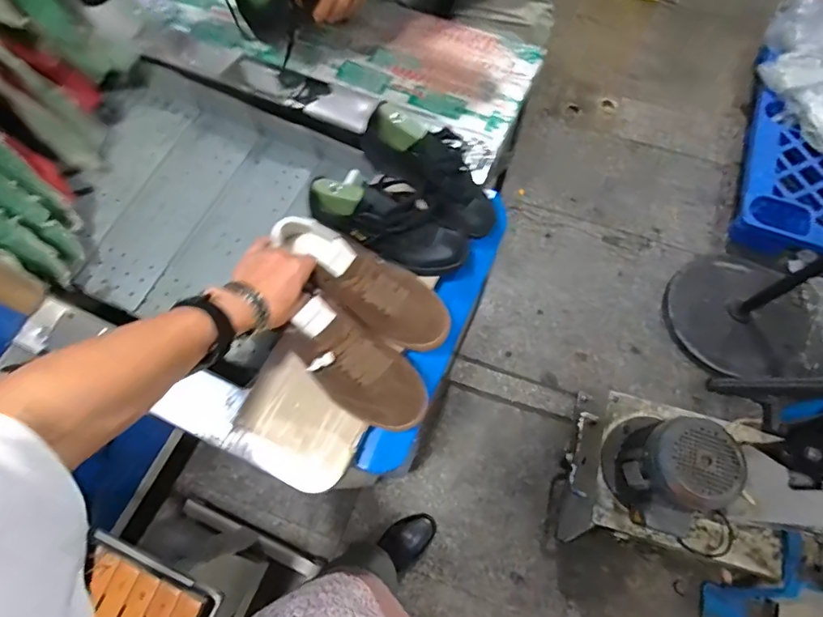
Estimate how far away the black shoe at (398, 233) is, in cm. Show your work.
Edges: (313, 179), (463, 263)
True span parallel to the image plane ≈ 23.8 cm
Span in pixels = √((463 - 313)² + (263 - 179)²) = 172 px
Focal length ≈ 470 px
Depth = focal length · true span / span in pixels = 470 · 23.8 / 172 = 65.0 cm
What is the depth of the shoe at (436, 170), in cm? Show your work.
Edges: (368, 120), (495, 219)
True span parallel to the image plane ≈ 22.7 cm
Span in pixels = √((495 - 368)² + (219 - 120)²) = 161 px
Depth = focal length · true span / span in pixels = 470 · 22.7 / 161 = 66.3 cm
